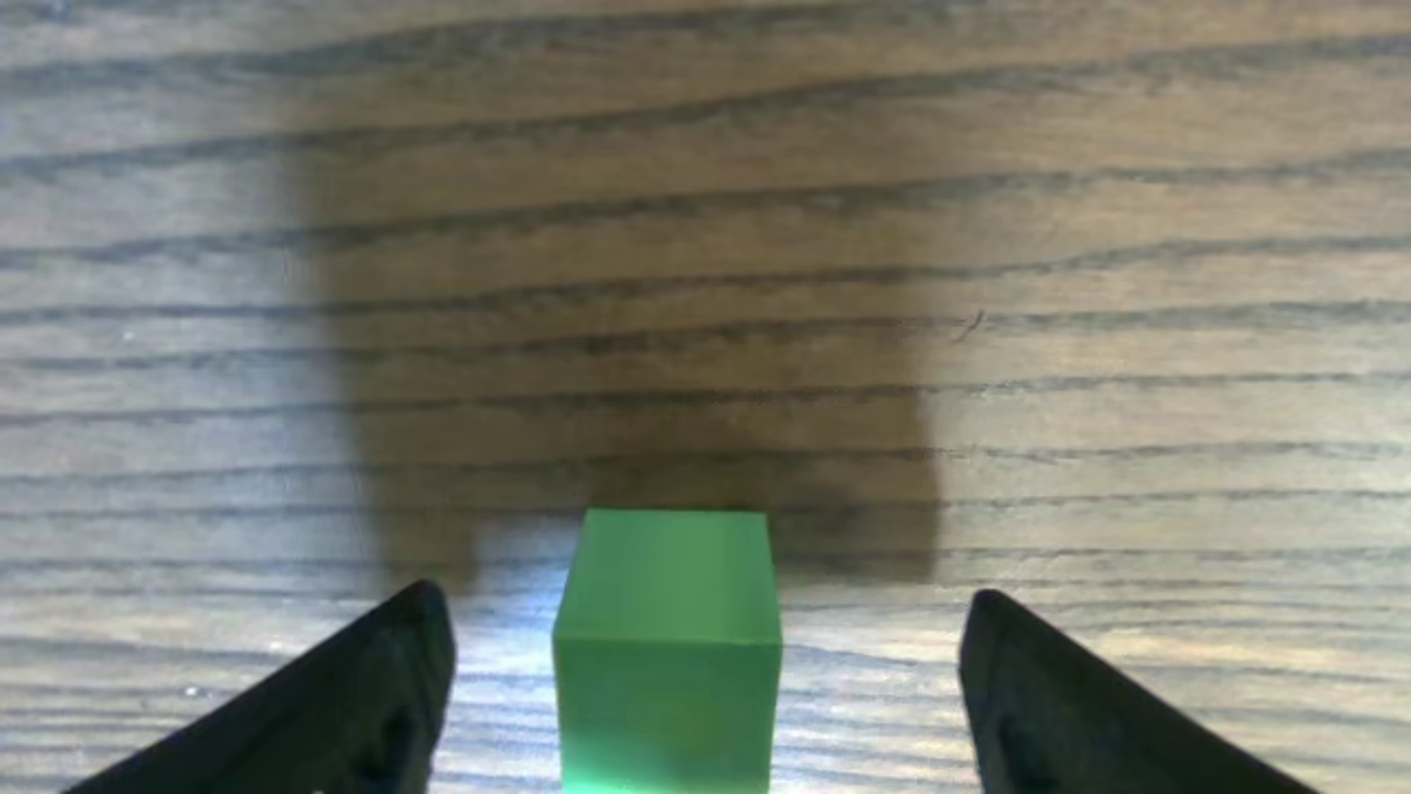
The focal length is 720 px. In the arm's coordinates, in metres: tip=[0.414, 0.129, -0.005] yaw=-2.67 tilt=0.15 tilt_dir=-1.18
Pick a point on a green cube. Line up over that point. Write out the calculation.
Green cube: at (669, 629)
Spot straight below the gripper: (704, 626)
Gap right in the image: about -0.005 m
Gap up in the image: about 0.009 m
Image right, in the arm's axes = (cos(yaw), sin(yaw)) = (cos(-2.67), sin(-2.67)) = (-0.891, -0.454)
Image up, in the arm's axes = (-sin(yaw), cos(yaw)) = (0.454, -0.891)
Move = gap right * image right + gap up * image up = -0.005 * (-0.891, -0.454) + 0.009 * (0.454, -0.891) = (0.009, -0.006) m
Goal = tip + move = (0.414, 0.129) + (0.009, -0.006) = (0.423, 0.123) m
Length of the move = sqrt(0.009^2 + (-0.006)^2) = 0.011 m
Lined up already (within 0.02 m)? 0.011 < 0.02, so yes
